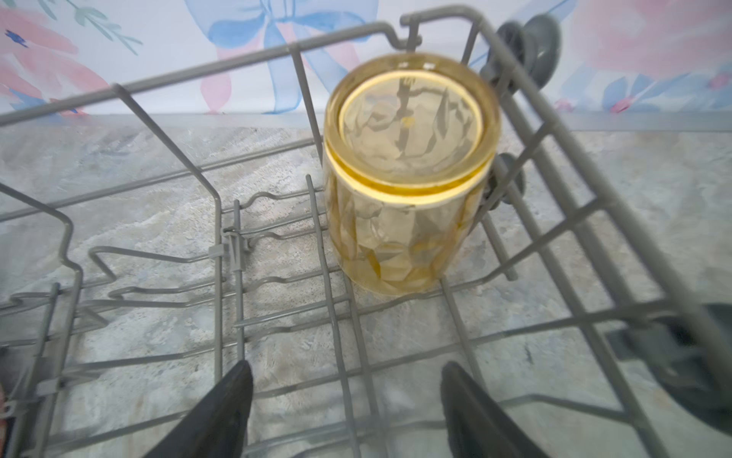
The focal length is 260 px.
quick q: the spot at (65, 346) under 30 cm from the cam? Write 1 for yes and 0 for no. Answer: 1
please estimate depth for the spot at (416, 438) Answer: I'd say 13.2 cm.
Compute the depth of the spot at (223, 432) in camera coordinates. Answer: Around 6.2 cm.
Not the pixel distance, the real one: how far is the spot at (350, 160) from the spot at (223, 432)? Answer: Approximately 7.8 cm.
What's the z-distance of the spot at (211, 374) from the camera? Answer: Maybe 15.4 cm.
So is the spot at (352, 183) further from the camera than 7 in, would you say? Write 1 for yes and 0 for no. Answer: 0
